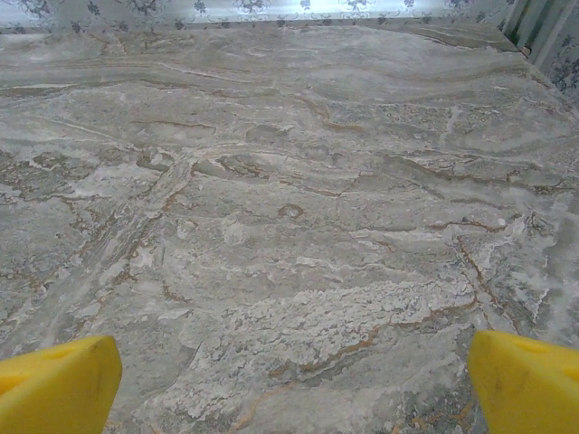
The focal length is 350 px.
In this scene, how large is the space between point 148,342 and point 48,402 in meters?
0.096

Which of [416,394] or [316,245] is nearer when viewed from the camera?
[416,394]

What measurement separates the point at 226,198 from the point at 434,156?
143 millimetres

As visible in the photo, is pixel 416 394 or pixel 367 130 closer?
pixel 416 394

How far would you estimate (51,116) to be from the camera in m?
0.277

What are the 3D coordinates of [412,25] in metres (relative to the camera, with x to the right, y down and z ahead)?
(0.130, -0.203, 0.373)

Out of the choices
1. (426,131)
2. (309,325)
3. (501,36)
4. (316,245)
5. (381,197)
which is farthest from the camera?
(501,36)

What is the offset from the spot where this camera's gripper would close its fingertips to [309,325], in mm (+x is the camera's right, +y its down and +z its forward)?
(8, 16, 72)

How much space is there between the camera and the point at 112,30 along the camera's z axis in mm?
375

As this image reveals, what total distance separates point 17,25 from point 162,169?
0.309m

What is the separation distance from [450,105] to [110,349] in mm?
285

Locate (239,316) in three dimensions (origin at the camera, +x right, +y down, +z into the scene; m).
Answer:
(-0.025, 0.048, 0.169)

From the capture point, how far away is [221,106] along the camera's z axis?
0.283m

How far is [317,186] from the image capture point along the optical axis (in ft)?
0.735

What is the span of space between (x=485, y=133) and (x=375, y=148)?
0.084m

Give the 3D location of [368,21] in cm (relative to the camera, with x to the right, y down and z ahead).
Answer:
(8.2, -20.7, 37.2)

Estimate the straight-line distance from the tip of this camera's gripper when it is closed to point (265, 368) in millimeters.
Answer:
68

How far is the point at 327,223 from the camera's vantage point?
0.672 feet

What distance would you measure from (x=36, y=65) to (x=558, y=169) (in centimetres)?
44.2

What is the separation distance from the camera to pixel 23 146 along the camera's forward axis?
253mm

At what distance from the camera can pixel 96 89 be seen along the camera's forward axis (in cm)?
30.1

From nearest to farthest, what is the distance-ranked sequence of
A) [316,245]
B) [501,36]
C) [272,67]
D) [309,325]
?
1. [309,325]
2. [316,245]
3. [272,67]
4. [501,36]

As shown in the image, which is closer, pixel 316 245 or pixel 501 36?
pixel 316 245

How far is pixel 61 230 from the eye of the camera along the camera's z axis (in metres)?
0.204

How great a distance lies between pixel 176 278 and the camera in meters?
0.183

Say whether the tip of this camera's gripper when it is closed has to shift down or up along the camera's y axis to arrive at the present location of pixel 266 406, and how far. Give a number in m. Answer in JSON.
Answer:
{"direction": "down", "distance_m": 0.042}

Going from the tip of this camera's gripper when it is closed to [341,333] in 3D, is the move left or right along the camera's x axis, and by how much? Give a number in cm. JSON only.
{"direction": "right", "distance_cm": 2.2}
